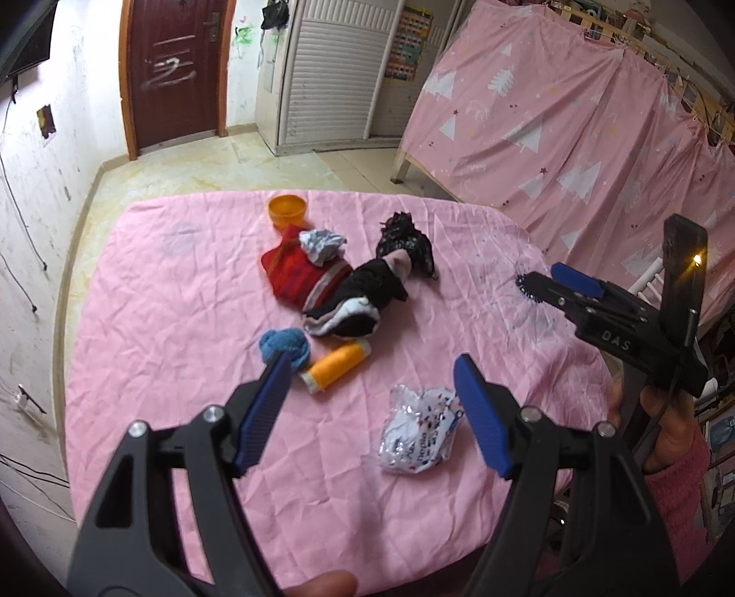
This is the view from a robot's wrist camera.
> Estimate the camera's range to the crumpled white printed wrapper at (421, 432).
16.1 cm
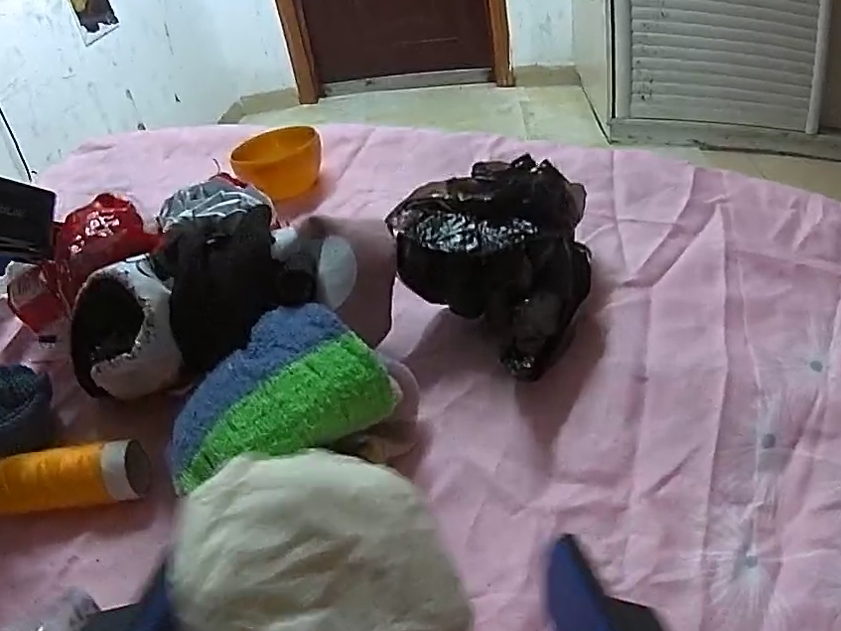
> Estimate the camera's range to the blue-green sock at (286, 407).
13.0 cm
